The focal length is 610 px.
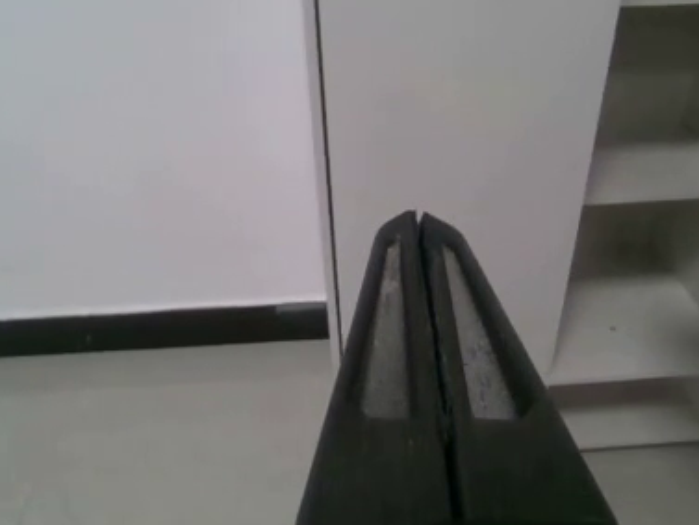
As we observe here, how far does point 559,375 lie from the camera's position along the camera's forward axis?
539 mm

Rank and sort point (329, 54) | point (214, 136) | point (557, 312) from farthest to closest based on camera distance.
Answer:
point (214, 136), point (557, 312), point (329, 54)

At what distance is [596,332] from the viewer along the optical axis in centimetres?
57.8

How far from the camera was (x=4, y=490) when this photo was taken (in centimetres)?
57.7

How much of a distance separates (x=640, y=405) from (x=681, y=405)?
44 mm

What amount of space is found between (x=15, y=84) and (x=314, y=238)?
1.038ft

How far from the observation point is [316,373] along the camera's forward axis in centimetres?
67.5

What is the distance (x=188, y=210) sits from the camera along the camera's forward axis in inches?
24.74

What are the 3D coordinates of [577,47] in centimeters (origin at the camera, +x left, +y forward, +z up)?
(-14.1, 36.5, 13.3)

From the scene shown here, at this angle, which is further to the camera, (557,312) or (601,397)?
(601,397)

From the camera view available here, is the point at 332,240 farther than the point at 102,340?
No

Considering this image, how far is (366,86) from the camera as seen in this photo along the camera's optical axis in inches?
14.57

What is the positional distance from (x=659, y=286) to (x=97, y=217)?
23.24 inches

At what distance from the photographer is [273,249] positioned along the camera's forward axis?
65.6 cm

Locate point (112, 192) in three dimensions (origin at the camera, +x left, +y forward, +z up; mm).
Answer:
(240, 614, 72)

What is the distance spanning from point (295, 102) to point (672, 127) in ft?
1.240

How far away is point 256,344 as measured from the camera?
712 mm

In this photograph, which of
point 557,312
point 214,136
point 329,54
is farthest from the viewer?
point 214,136

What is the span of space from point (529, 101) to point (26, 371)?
0.616m

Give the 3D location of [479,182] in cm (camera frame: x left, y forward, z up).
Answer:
(-8.9, 41.3, 5.5)

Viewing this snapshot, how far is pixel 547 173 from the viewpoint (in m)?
0.412

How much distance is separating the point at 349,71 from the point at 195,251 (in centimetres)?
34.8

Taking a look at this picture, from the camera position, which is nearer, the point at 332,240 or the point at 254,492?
the point at 332,240
